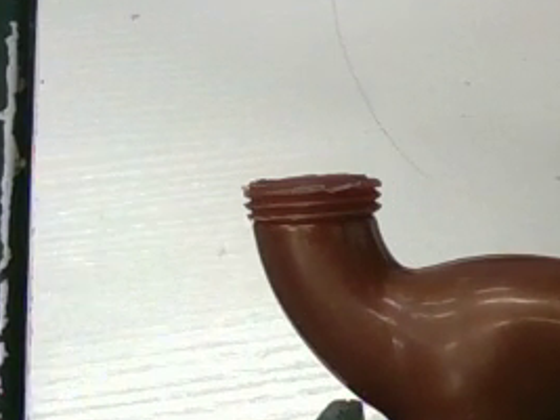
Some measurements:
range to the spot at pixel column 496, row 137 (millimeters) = 310
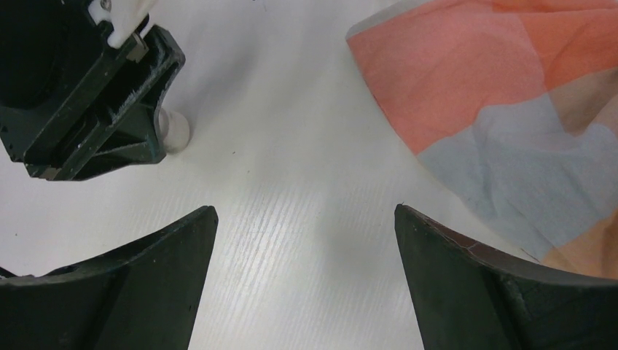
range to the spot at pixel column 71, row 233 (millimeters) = 282
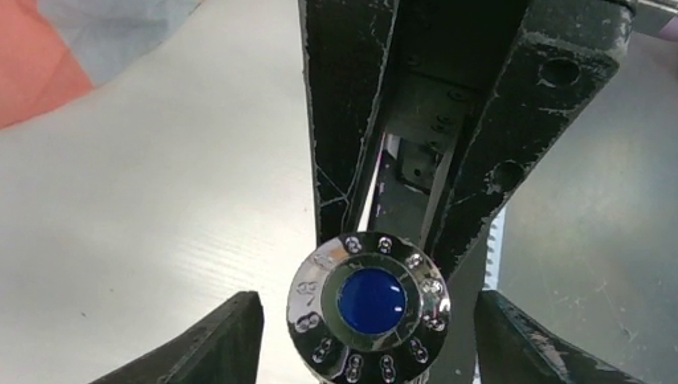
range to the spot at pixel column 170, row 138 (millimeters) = 394
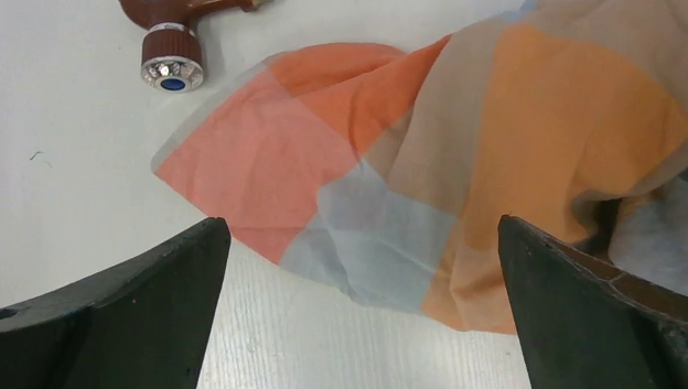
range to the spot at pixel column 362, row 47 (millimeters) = 291
